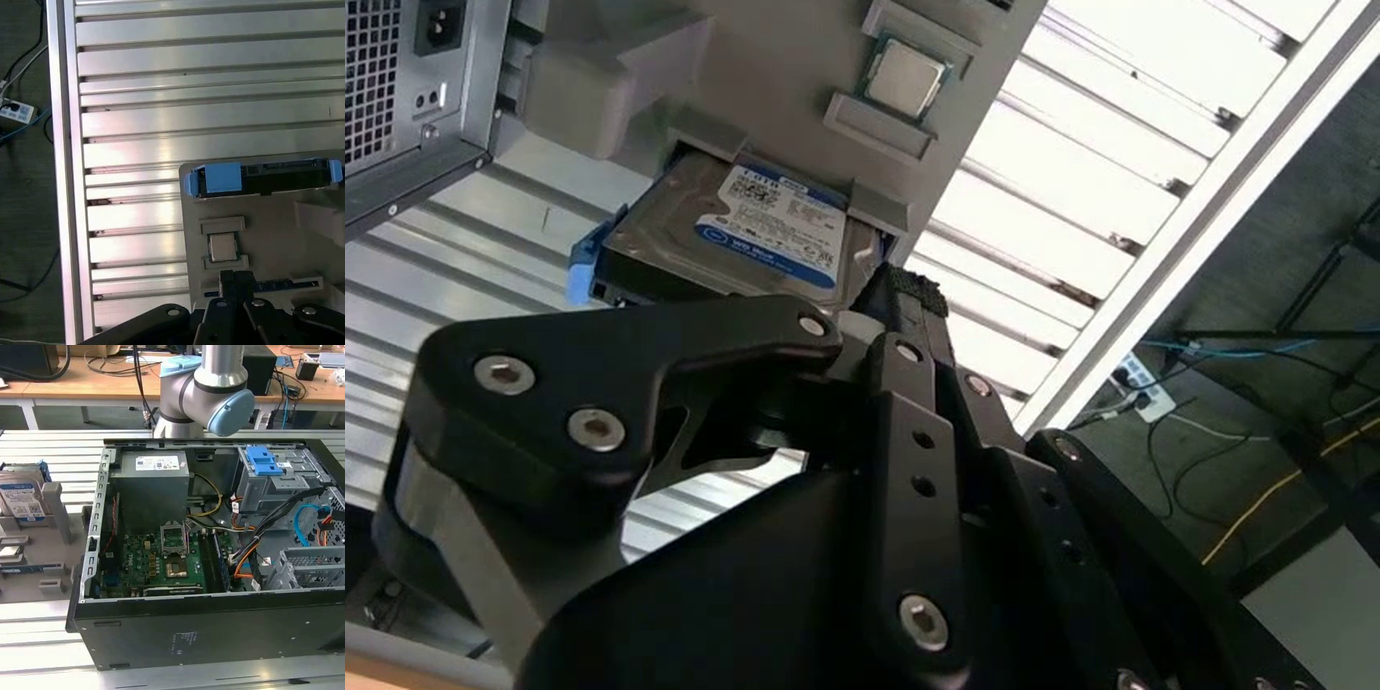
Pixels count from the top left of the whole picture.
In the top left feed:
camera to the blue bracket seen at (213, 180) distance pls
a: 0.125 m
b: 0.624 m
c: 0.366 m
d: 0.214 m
d: 0.214 m
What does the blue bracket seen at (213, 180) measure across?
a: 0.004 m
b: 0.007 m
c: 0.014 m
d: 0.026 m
d: 0.026 m
